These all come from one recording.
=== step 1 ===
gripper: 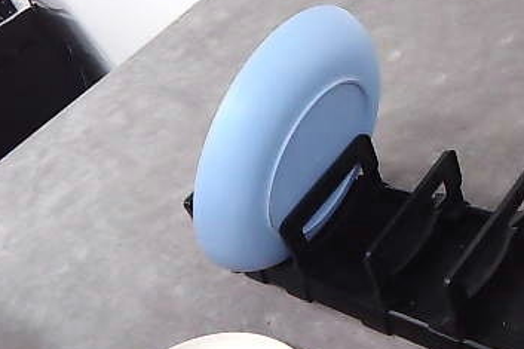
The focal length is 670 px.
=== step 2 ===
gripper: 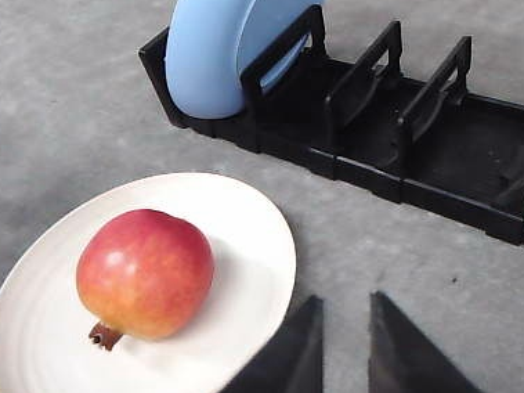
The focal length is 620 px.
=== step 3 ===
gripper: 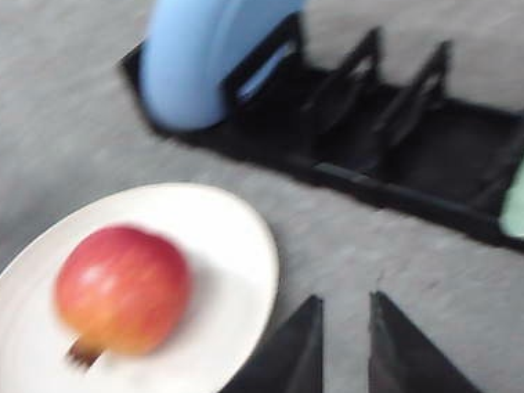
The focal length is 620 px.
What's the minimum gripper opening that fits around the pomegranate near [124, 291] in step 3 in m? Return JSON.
{"answer_m": 0.080}
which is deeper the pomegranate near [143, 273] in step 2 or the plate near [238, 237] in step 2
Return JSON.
{"answer": "plate"}
